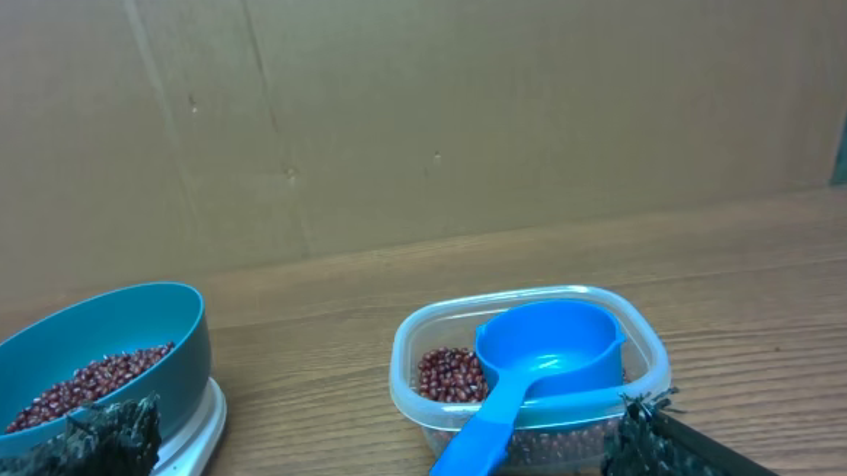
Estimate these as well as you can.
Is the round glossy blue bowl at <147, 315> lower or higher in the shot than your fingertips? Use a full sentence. In the shot, the round glossy blue bowl at <147, 315> appears higher than the fingertips.
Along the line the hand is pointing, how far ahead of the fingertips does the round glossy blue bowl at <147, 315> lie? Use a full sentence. The forward offset of the round glossy blue bowl at <147, 315> from the gripper's fingertips along the tool axis is 27.0 cm.
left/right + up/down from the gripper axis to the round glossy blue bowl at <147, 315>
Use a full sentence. The sideways and vertical offset from the gripper's axis to the round glossy blue bowl at <147, 315> is 20.9 cm to the left and 14.4 cm down.
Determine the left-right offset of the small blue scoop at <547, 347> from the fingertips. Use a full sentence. To line the gripper up with the small blue scoop at <547, 347>, it needs to move 11.1 cm to the right.
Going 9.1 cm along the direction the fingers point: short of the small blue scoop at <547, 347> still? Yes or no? Yes.
